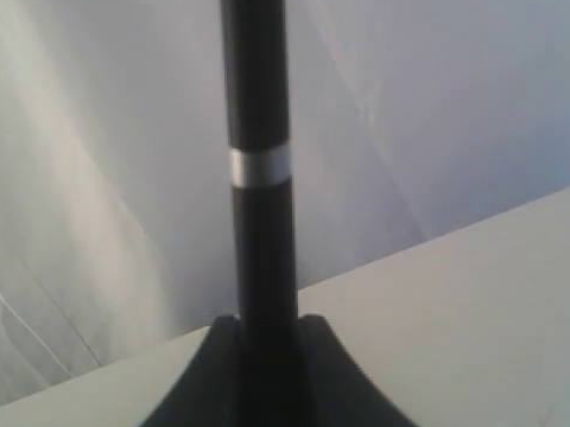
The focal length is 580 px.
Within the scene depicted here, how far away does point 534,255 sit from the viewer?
427 millimetres

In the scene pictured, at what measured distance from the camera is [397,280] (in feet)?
1.559

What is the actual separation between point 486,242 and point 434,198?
116mm

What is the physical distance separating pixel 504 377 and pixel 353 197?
0.258 meters

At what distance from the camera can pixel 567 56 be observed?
19.88 inches

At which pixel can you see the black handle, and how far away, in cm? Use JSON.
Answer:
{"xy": [257, 125], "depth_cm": 8.8}

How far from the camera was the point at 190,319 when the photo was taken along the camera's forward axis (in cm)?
64.9

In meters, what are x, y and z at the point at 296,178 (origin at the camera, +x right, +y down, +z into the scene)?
(0.011, -0.034, 0.569)

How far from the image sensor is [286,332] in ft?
0.321

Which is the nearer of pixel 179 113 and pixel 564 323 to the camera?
pixel 564 323

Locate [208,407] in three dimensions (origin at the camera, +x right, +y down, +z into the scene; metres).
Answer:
(-0.011, 0.028, 0.084)

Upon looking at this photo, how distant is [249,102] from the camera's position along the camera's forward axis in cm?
8.7

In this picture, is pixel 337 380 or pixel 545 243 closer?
pixel 337 380

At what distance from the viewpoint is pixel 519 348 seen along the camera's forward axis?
36.6cm

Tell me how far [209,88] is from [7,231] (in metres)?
0.290

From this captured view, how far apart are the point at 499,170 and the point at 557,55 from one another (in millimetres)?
110

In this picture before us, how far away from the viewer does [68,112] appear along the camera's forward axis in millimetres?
546

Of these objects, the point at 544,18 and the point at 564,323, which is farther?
the point at 544,18
